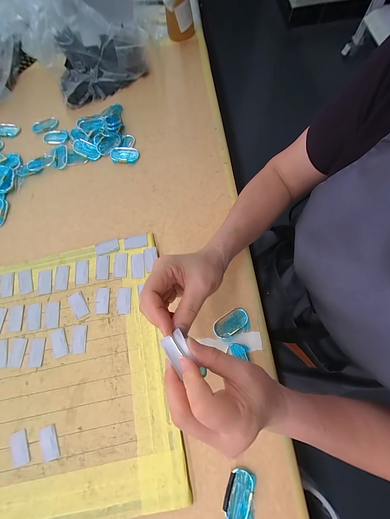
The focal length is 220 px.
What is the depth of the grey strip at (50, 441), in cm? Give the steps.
Endpoints: (45, 427), (52, 461)
Real size ≈ 4.9 cm
Size in the image = √((52 − 45)² + (461 − 427)²) = 35 px
Distance from the camera = focal length × real size ÷ size in the image = 220 × 4.9 ÷ 35 = 30.8 cm
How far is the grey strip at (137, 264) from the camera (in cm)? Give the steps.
Endpoints: (136, 253), (138, 278)
Real size ≈ 4.2 cm
Size in the image = √((138 − 136)² + (278 − 253)²) = 25 px
Distance from the camera = focal length × real size ÷ size in the image = 220 × 4.2 ÷ 25 = 37.0 cm
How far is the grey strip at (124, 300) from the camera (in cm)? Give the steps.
Endpoints: (124, 287), (123, 314)
Real size ≈ 4.4 cm
Size in the image = √((124 − 123)² + (314 − 287)²) = 27 px
Distance from the camera = focal length × real size ÷ size in the image = 220 × 4.4 ÷ 27 = 35.9 cm
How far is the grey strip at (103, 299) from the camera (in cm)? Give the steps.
Endpoints: (103, 288), (101, 314)
Real size ≈ 4.4 cm
Size in the image = √((103 − 101)² + (314 − 288)²) = 26 px
Distance from the camera = focal length × real size ÷ size in the image = 220 × 4.4 ÷ 26 = 37.2 cm
